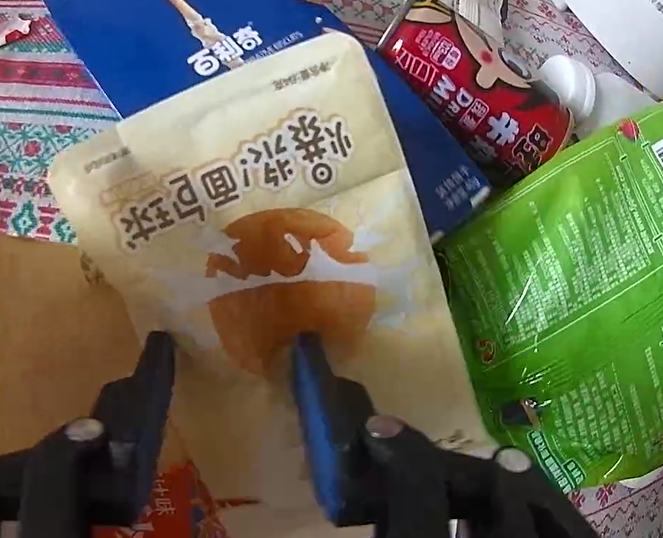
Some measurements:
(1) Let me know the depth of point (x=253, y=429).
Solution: 119 mm
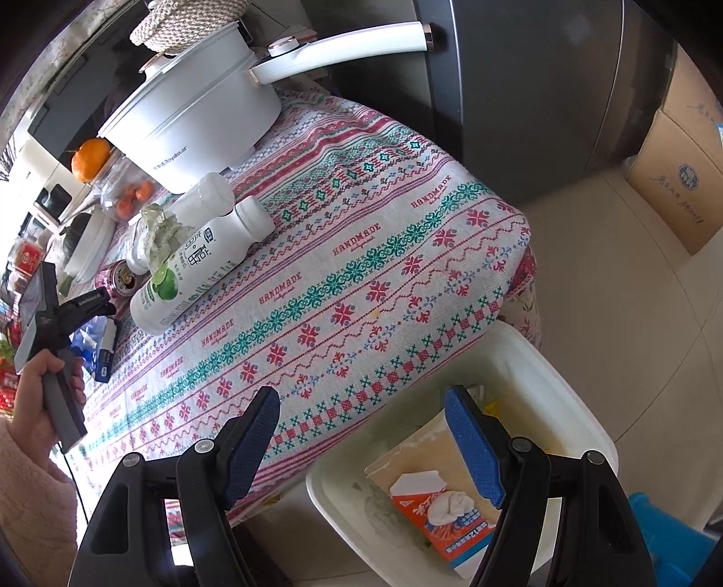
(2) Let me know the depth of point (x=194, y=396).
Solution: 206 mm
